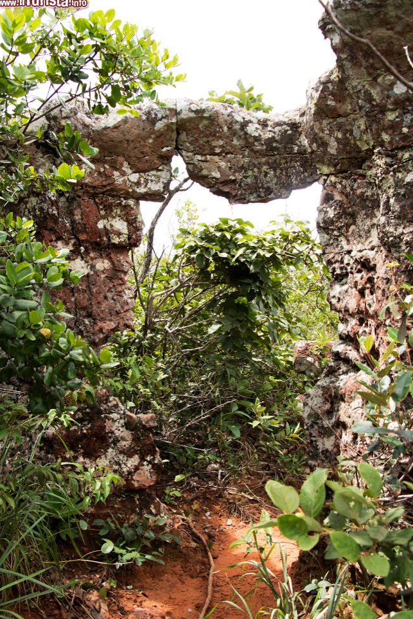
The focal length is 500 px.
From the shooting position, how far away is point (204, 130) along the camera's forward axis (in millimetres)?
3297

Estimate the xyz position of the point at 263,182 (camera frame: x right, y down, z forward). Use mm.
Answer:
(390, -870, 3430)

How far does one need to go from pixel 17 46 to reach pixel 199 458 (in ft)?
9.31

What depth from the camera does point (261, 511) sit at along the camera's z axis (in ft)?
11.4

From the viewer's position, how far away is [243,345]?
381cm

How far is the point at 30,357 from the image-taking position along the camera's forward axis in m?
1.68

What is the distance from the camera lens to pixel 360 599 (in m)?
1.92

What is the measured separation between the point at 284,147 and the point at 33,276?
7.45 feet

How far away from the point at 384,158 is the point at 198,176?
4.35 ft

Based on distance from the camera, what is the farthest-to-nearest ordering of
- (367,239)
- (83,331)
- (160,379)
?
(160,379)
(83,331)
(367,239)

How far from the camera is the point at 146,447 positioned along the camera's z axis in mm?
2985

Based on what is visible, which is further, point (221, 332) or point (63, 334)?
point (221, 332)

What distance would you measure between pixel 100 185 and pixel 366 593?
259cm

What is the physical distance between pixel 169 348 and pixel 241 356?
2.08ft

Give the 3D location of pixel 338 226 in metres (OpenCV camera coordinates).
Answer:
(0.73, -0.46, 2.78)

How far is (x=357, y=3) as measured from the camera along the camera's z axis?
2230mm

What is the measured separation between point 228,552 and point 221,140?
2.61 m

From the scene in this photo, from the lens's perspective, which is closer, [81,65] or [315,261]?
[81,65]

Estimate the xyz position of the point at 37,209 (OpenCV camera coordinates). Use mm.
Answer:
(-1022, -605, 3042)

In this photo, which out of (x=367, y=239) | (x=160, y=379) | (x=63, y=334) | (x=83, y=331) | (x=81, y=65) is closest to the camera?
(x=63, y=334)

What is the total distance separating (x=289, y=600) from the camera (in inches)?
83.0

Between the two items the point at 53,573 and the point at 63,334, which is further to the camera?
the point at 53,573

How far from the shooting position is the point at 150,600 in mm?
2566
